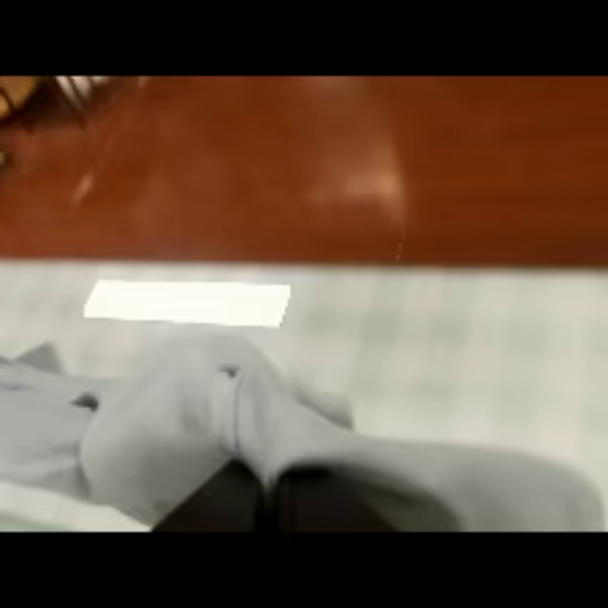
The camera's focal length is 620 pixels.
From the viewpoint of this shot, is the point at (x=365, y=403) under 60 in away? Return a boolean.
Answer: True
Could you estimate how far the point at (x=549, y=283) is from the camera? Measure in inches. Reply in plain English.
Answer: It's 26.1 in away.
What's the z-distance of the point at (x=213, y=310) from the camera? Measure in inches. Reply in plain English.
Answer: The depth is 31.3 in.
